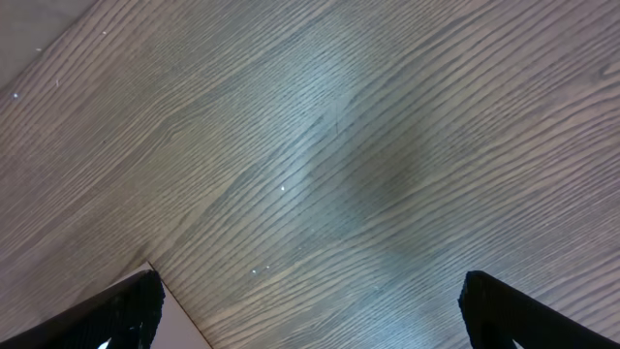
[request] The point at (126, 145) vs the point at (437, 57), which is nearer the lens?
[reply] point at (437, 57)
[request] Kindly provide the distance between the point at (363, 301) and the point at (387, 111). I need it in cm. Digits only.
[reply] 21.4
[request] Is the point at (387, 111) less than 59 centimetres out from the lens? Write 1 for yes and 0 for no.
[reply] 1
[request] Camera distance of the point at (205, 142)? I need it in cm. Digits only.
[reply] 36.1
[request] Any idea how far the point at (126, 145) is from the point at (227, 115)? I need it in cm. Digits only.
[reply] 13.2
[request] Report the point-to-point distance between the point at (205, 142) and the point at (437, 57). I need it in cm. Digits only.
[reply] 26.5
